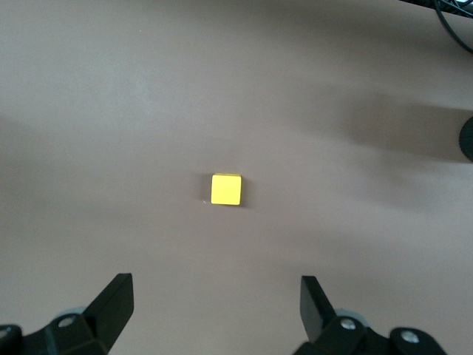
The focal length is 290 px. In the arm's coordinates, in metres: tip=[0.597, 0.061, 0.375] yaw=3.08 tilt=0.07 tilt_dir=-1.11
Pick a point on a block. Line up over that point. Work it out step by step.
Block: pixel (226, 189)
Going straight down, the gripper lands at: (236, 204)
Offset right in the image ~ -0.017 m
Offset up in the image ~ 0.024 m
Image right, in the arm's axes = (cos(yaw), sin(yaw)) = (cos(3.08), sin(3.08)) = (-0.998, 0.062)
Image up, in the arm's axes = (-sin(yaw), cos(yaw)) = (-0.062, -0.998)
Move = offset right * image right + offset up * image up = -0.017 * (-0.998, 0.062) + 0.024 * (-0.062, -0.998) = (0.015, -0.025) m
Goal = tip + move = (0.597, 0.061) + (0.015, -0.025) = (0.612, 0.036) m
Length of the move = sqrt(0.015**2 + (-0.025)**2) = 0.029 m
Lined up to begin with (within 0.02 m)? 0.029 >= 0.02, so no
